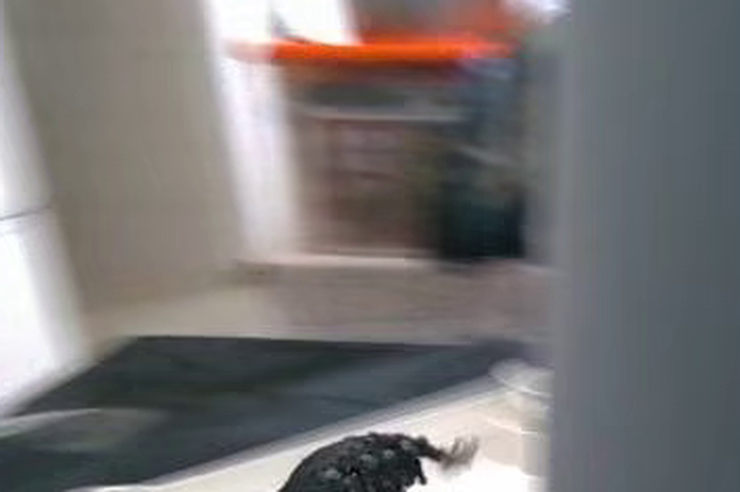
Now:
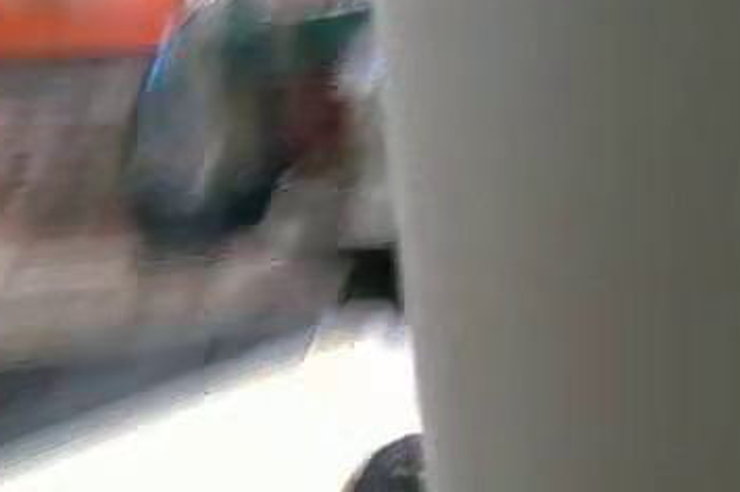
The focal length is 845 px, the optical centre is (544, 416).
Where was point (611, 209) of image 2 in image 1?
out of view
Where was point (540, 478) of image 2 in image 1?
out of view
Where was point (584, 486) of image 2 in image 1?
out of view
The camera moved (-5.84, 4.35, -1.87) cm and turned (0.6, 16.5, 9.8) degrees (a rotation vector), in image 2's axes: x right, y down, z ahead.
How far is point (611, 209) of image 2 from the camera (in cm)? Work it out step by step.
In image 1: out of view, so can't triangulate
Depth by eye ≈ 5.0 cm
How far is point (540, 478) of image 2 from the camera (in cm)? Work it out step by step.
In image 1: out of view, so can't triangulate
Depth by eye ≈ 5.9 cm
